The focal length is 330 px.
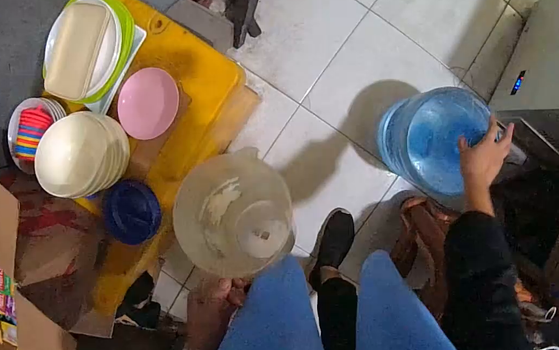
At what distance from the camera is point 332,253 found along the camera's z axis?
110.4 centimetres

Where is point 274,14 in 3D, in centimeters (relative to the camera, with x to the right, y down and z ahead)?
(-2.9, -53.8, 103.4)

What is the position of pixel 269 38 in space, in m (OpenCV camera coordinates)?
(-0.040, -0.451, 1.045)

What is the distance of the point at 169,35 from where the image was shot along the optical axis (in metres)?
0.61

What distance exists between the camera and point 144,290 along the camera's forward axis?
1.15 m

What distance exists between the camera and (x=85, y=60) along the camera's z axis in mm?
526

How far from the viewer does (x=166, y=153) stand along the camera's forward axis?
66.1cm

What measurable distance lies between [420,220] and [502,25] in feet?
2.67

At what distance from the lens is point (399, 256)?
0.89 metres

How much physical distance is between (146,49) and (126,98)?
0.11 metres

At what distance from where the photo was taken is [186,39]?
0.61 metres

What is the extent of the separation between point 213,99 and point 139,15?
0.857 ft

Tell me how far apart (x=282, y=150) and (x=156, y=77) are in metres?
0.57

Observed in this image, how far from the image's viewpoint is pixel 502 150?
19.28 inches

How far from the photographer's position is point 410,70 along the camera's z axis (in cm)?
101.3

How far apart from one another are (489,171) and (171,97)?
589 mm

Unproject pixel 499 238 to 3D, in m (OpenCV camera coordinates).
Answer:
(0.316, 0.097, 0.402)

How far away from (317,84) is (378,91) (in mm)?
199
